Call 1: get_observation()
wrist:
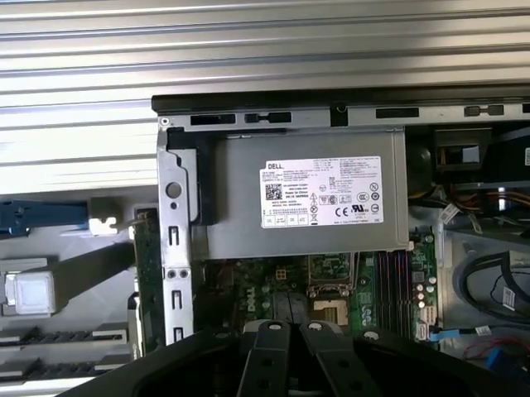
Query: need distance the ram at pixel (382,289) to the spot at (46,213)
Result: 32.6 centimeters.
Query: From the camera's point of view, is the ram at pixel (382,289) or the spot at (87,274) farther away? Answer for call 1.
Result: The ram at pixel (382,289).
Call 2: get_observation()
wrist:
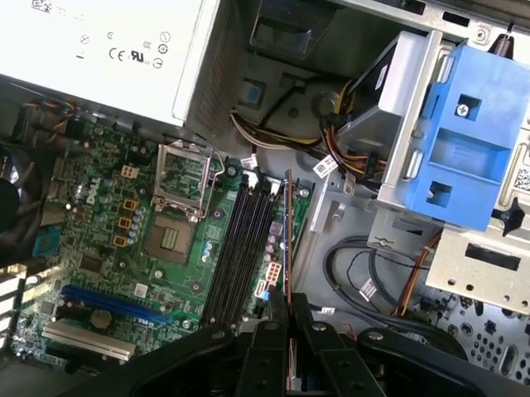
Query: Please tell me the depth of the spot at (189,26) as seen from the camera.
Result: 16.4 centimeters.
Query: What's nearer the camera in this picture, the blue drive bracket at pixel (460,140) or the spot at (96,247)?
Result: The blue drive bracket at pixel (460,140).
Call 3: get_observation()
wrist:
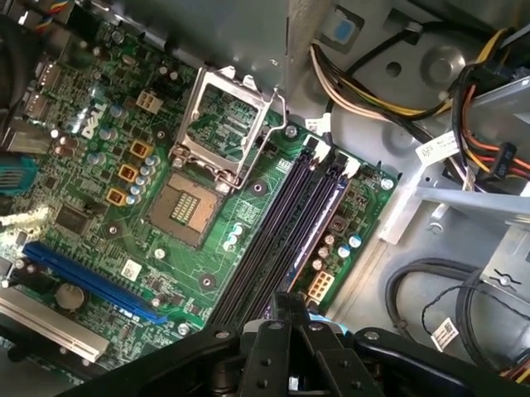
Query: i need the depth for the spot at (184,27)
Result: 17.3 centimeters.
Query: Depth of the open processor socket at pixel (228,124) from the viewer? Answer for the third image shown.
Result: 21.9 centimeters.
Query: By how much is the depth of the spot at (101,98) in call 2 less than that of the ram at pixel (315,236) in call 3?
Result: 2.6 centimeters.
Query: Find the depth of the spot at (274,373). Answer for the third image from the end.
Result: 8.3 centimeters.
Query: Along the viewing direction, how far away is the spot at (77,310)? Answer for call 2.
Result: 31.4 centimeters.
